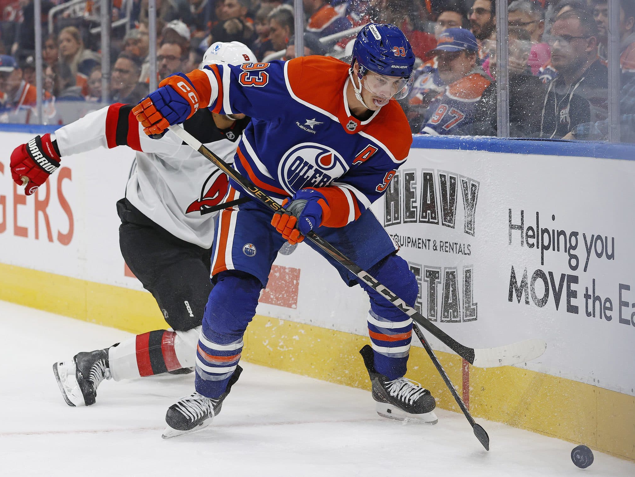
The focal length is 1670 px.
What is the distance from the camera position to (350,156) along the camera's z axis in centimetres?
486

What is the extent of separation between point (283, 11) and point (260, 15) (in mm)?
318

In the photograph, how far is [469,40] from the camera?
5.71m

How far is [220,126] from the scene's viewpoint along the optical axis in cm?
547

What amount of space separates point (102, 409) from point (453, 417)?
3.80ft

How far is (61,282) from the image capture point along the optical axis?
8607 millimetres

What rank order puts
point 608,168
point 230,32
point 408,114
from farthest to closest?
point 230,32 → point 408,114 → point 608,168

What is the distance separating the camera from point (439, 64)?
19.6 ft

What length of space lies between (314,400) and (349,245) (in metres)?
0.94

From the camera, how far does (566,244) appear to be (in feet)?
15.9

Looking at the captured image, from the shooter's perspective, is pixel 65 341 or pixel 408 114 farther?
pixel 65 341

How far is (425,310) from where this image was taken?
565 cm

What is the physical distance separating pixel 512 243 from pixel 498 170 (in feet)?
0.80

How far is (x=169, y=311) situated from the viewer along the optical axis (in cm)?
556

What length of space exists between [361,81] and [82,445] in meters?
1.30

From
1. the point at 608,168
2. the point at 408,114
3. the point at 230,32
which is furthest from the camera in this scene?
the point at 230,32

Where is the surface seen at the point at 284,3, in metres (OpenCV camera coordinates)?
(-0.14, -0.99, 6.98)

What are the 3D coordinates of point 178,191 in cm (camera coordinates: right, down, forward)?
(-48, -16, 580)

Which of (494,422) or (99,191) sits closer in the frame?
(494,422)

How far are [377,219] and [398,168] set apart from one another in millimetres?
205

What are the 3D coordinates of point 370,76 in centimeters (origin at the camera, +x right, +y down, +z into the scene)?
(14, -44, 453)

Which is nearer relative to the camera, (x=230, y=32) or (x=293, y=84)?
(x=293, y=84)

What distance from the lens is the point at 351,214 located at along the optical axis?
4.87 metres
